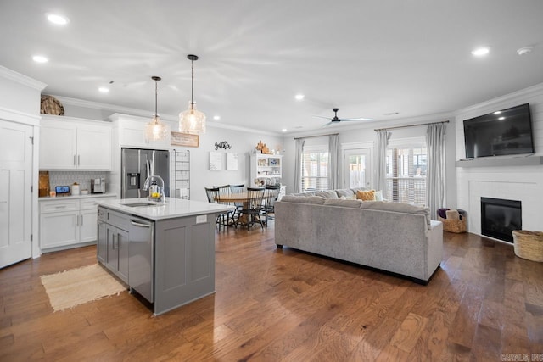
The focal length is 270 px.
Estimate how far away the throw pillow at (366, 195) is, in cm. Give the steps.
Edges: (356, 195), (375, 195)
Real span ~ 40.5 cm
Span in pixels = 375 - 356 = 19 px
Distance = focal length * real span / span in pixels = 270 * 40.5 / 19 = 575.5 cm
